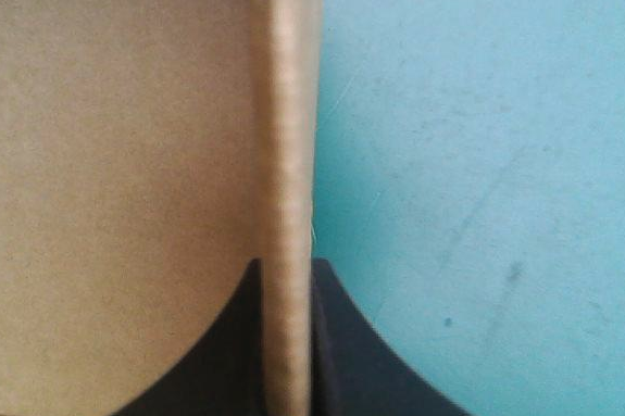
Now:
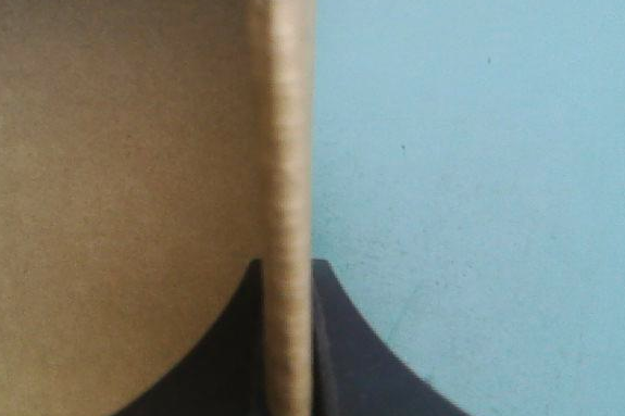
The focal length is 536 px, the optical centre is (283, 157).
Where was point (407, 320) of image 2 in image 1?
[499, 197]
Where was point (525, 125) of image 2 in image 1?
out of view
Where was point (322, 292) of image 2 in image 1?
on the gripper
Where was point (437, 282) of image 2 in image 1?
[548, 148]
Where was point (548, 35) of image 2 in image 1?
out of view
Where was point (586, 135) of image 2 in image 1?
out of view
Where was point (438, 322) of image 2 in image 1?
[543, 200]
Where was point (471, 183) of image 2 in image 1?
[618, 4]
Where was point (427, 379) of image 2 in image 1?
[519, 270]
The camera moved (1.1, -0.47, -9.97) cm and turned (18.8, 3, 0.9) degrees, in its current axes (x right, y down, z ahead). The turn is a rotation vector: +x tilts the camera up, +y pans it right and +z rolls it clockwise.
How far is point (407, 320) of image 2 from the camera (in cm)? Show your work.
In image 1: (499, 197)
Lens distortion: small
Corrected for the turn = (499, 197) rotated by (-18.8, -3, -0.9) degrees = (485, 379)
Disparity in x = 485 - 407 = 78 px
Pixels from centre = 485 - 283 = 202 px
Depth = (focal length * move right - pixels from centre * move ahead) / disparity = (536 * 1.1 - 202 * (-9.97)) / 78 = (589.6 - (-2013.94)) / 78 = 2603.54 / 78 = 33.4 cm
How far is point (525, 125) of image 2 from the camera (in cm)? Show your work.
In image 1: out of view, so can't triangulate
Depth by eye ≈ 36.6 cm
